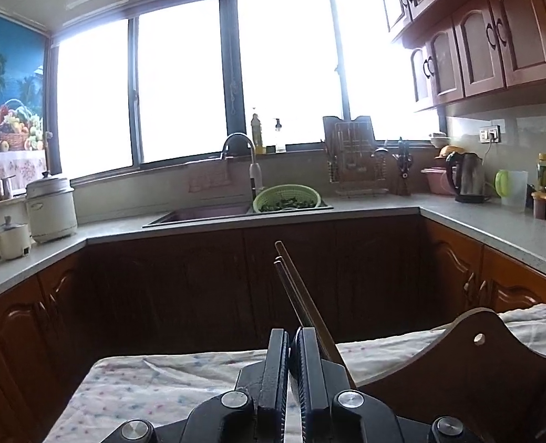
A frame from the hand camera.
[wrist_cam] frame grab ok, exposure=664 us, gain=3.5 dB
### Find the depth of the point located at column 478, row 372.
Roughly 13 centimeters.

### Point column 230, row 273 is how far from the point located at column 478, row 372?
Roughly 119 centimeters.

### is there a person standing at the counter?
No, nobody is visible at the counter.

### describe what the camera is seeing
A kitchen with counters along the walls, wooden cabinets, bright windows above a sink, and a patterned table surface in front with a black gripper and two thin brown sticks.

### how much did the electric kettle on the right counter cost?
can't tell from a photo

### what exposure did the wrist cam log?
The logged exposure is 664 us.

